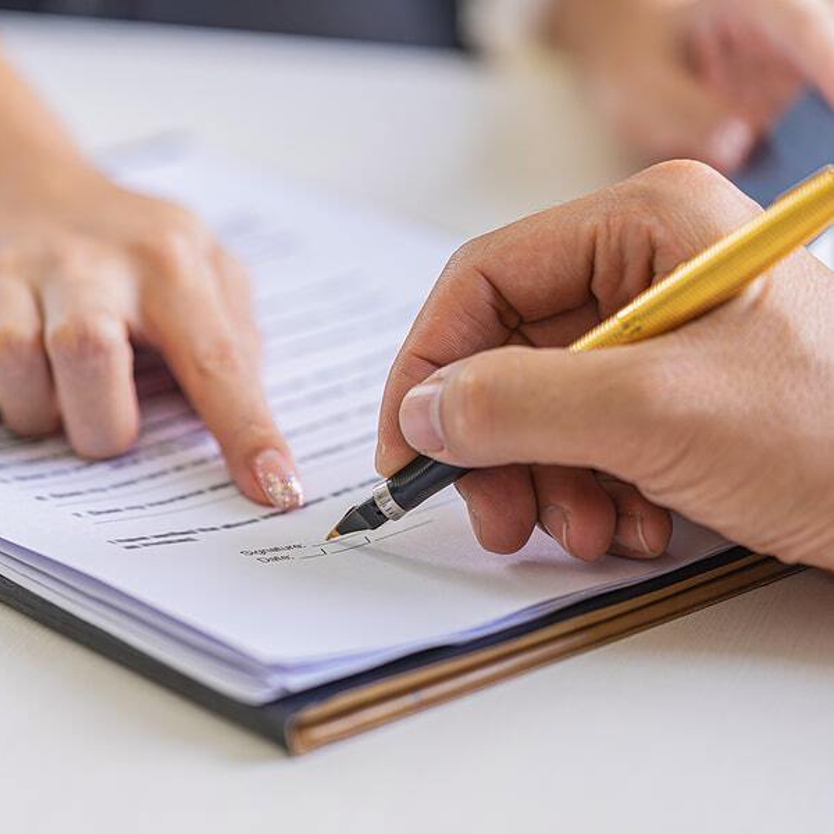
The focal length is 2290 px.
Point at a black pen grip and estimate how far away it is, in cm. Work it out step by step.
Location: (421, 481)
Opposite edges: (391, 494), (466, 469)
Size in pixels = sqrt((466 - 391)**2 + (494 - 469)**2) = 79 px
Real size ~ 1.9 cm
Distance from the camera = focal length * real size / size in pixels = 2290 * 1.9 / 79 = 55.1 cm
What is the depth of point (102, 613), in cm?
53.6
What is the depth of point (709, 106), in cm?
85.2
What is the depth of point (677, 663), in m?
0.532
